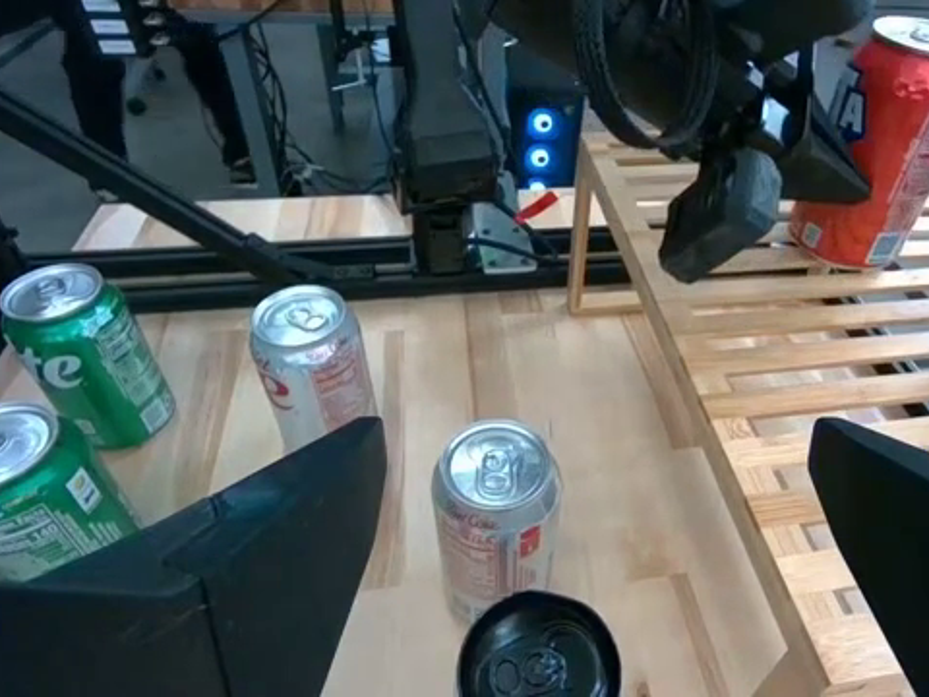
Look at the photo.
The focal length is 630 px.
**Question:** Tell me the up/down offset of the orange can @ x=910, y=90 relative to the end effector's line of sight in the wrist image.
Options: up 2.5 inches | down 2.5 inches
**Answer:** up 2.5 inches

**Question:** Tell me the gap between the fingertips and the silver can @ x=496, y=486.
Options: 7.9 inches | 3.9 inches
**Answer:** 7.9 inches

**Question:** Is the black-topped can @ x=540, y=651 inside 4 inches of the manipulator's finger tips?
Options: Yes | No
**Answer:** No

